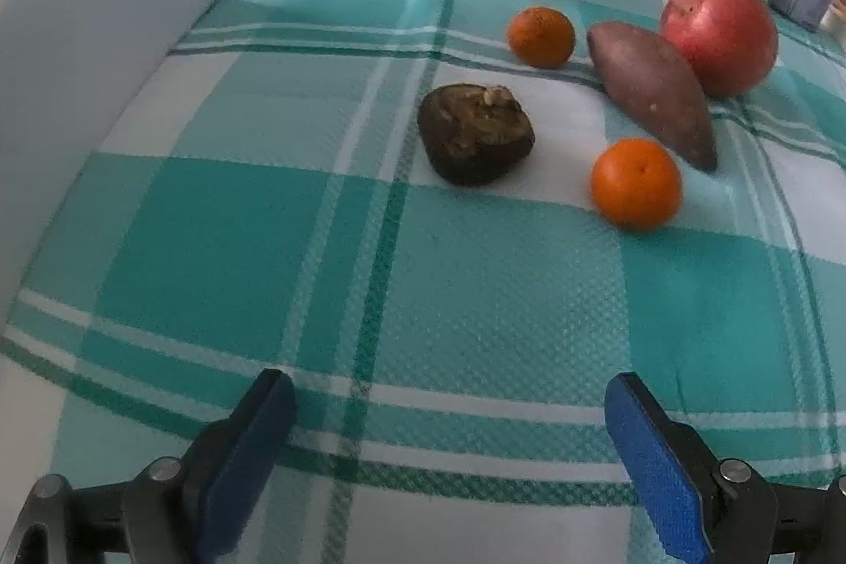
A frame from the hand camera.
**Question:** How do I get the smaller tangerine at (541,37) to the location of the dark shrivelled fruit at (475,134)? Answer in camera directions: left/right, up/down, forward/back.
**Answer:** 34 millimeters left, 59 millimeters down, 41 millimeters back

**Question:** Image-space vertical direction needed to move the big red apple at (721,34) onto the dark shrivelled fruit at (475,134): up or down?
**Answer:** down

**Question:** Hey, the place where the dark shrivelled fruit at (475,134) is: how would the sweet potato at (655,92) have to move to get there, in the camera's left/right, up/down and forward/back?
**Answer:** 77 millimeters left, 28 millimeters down, 21 millimeters back

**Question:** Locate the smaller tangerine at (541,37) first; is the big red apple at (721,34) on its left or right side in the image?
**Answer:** right

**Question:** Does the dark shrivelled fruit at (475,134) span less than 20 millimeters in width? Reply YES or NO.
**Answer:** NO

